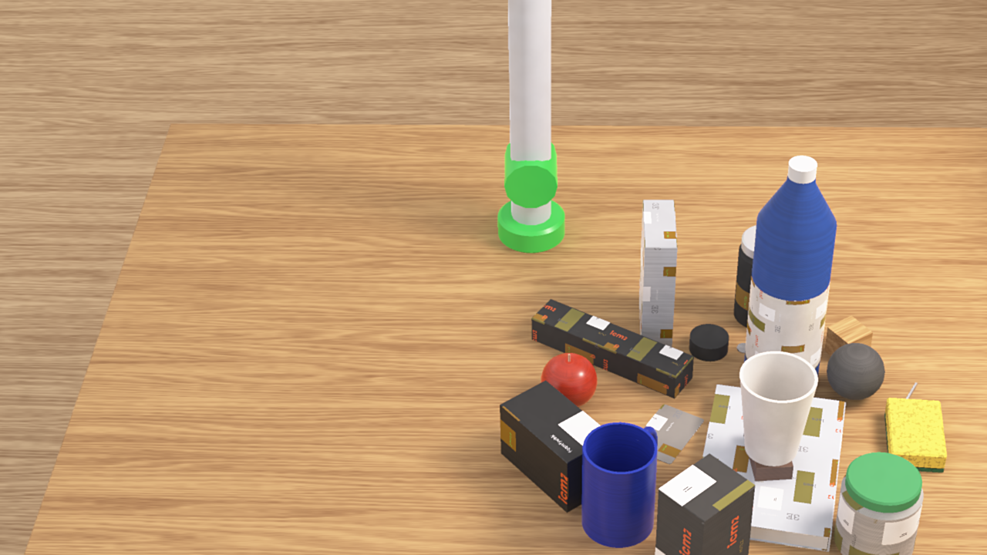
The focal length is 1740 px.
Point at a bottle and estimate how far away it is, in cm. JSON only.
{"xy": [792, 268], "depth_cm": 192.1}
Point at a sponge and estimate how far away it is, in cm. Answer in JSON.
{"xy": [916, 432], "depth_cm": 196.3}
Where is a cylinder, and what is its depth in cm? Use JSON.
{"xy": [709, 342], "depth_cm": 210.3}
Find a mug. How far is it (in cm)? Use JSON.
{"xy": [621, 494], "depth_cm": 182.2}
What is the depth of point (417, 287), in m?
2.232
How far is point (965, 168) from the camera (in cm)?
241.2
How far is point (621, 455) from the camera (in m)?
1.891
